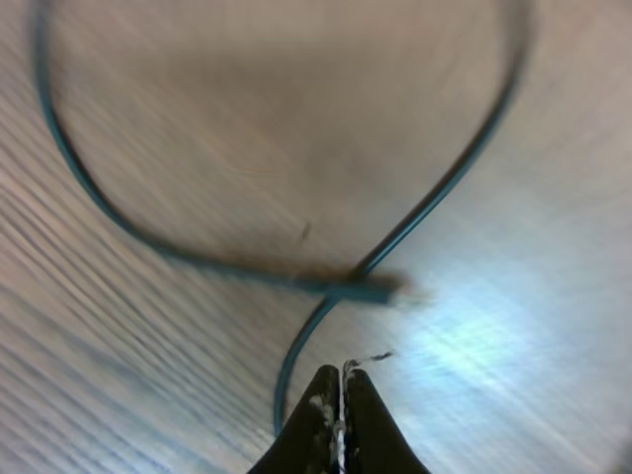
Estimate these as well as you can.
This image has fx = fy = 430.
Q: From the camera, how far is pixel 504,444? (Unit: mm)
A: About 173 mm
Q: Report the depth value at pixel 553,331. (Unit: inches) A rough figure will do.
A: About 7 in
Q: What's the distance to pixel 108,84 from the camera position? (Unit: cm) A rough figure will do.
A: About 18 cm
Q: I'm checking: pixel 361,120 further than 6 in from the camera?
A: Yes
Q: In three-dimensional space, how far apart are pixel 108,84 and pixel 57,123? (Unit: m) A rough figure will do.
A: About 0.03 m
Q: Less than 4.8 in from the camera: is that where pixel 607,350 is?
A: No
